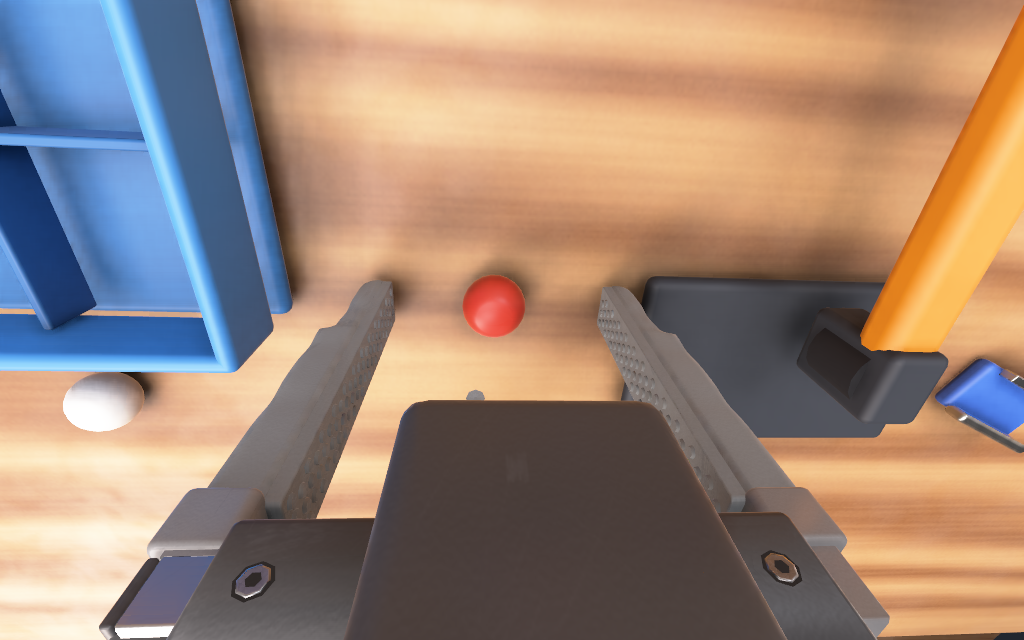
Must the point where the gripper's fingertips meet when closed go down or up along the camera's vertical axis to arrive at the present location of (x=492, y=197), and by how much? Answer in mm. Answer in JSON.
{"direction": "up", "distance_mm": 37}

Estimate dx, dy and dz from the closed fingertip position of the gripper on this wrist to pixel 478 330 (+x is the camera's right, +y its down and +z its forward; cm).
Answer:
(-0.7, 1.1, -1.1)

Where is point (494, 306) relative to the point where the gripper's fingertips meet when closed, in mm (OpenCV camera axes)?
(-1, 2, -17)

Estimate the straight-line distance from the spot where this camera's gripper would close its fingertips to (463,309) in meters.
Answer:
0.016

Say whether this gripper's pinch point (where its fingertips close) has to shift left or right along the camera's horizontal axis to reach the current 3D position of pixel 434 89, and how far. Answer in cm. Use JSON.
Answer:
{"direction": "left", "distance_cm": 2.0}

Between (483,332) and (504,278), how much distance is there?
2.1 cm

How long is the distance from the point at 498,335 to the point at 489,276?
2.2cm

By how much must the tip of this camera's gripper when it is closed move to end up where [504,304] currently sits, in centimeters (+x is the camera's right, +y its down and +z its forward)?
(0.3, 0.1, -1.7)

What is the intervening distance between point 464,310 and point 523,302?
0.87 inches

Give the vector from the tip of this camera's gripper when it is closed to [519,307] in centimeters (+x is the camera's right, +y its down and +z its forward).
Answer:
(0.8, 0.2, -1.3)

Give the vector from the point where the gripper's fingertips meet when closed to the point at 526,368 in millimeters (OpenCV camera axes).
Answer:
(12, 28, 21)

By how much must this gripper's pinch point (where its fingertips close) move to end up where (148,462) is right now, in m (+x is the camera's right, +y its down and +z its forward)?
(-0.168, 0.075, 0.035)

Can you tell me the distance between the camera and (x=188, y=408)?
0.622 ft

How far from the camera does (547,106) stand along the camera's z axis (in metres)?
0.141

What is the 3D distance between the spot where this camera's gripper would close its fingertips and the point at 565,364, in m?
0.044

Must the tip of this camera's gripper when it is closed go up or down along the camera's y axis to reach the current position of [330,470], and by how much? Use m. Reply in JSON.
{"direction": "down", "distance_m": 0.041}

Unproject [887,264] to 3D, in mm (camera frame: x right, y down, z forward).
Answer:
(154, -23, 174)

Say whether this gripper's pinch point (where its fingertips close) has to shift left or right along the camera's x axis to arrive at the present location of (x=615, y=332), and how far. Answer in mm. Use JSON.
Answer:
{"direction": "right", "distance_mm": 41}

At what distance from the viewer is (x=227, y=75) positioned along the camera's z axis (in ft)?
0.406

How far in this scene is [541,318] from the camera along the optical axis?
6.99 inches
